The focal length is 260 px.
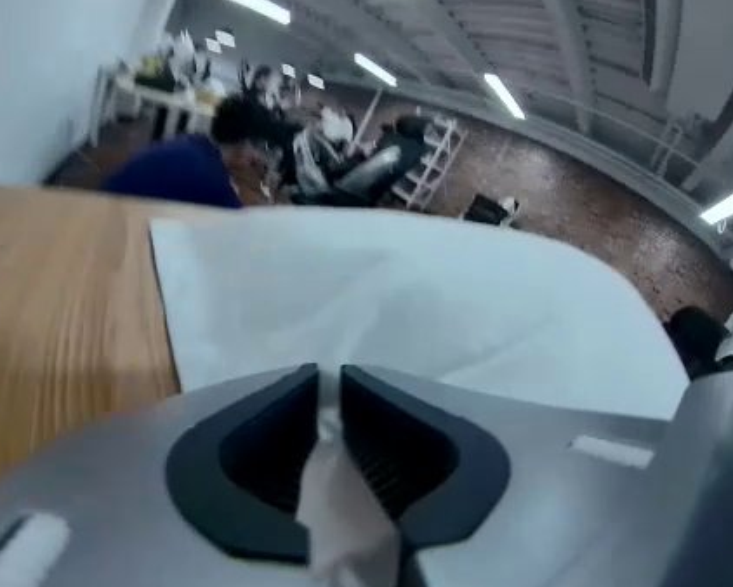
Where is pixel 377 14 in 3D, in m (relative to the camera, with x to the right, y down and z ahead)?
(0.367, -4.635, 2.926)

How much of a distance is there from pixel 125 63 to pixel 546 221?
20.227ft

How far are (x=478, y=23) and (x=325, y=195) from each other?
3497 mm

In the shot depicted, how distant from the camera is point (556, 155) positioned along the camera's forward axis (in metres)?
3.771

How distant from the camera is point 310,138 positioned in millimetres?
1586

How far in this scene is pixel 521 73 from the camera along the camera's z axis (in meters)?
3.077

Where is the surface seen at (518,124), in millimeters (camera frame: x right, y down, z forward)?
(2999, -3035, 4019)

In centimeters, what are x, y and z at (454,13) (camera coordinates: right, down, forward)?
(132.9, -357.4, 220.7)

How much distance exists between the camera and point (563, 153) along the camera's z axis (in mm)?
3692

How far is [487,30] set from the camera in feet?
7.664

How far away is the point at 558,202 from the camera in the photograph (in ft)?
12.646

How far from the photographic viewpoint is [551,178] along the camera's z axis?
12.765 ft

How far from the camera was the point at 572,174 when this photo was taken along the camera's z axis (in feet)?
11.972

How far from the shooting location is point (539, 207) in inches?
160.62
